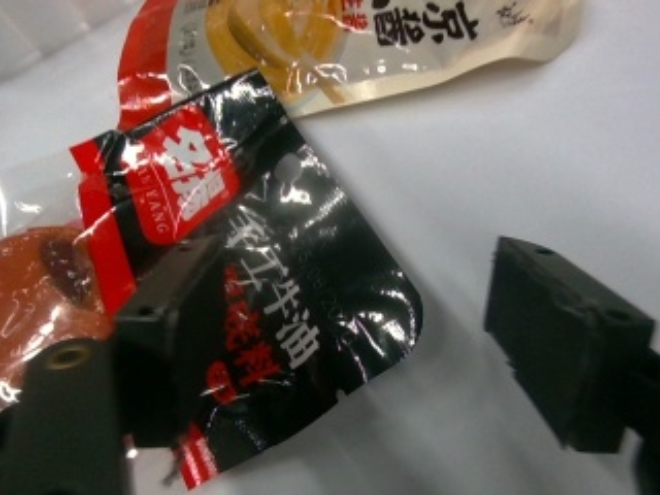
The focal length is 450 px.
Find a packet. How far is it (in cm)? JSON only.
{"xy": [341, 52], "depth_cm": 14.9}
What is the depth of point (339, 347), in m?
0.096
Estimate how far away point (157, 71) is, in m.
0.158
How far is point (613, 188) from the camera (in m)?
0.121
